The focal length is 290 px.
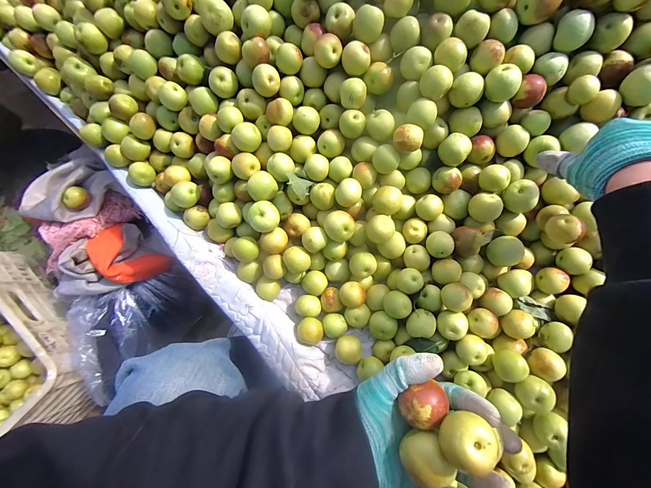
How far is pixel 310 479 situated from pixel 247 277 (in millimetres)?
252

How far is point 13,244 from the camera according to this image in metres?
0.76

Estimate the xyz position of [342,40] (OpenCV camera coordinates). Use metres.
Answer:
(0.021, -0.260, 0.366)

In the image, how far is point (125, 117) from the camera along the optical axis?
42.8 cm

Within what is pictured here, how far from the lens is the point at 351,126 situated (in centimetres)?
37.3

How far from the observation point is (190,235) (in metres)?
0.42

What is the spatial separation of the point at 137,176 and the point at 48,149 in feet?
2.59

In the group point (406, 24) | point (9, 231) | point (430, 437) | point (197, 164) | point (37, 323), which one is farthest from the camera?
point (9, 231)

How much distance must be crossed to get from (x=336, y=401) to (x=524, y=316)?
0.869 ft

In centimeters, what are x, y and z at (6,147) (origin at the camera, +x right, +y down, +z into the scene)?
(-81.0, -24.4, 72.7)

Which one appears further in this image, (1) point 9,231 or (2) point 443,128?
(1) point 9,231

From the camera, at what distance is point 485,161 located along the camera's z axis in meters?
0.38

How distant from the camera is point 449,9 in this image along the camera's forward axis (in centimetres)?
33.7

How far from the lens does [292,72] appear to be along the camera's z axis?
0.38m

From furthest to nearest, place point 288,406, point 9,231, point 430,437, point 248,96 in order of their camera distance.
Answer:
point 9,231, point 248,96, point 288,406, point 430,437

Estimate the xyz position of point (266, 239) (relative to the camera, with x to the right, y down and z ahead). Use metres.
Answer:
(-0.079, -0.006, 0.383)

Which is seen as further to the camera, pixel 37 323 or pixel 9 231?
pixel 9 231

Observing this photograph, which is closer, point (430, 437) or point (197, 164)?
point (430, 437)

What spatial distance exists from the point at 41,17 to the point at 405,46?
0.58 meters

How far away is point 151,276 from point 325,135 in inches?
16.73

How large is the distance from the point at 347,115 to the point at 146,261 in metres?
0.44

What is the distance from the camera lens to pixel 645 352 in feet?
0.58

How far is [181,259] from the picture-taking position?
0.41m
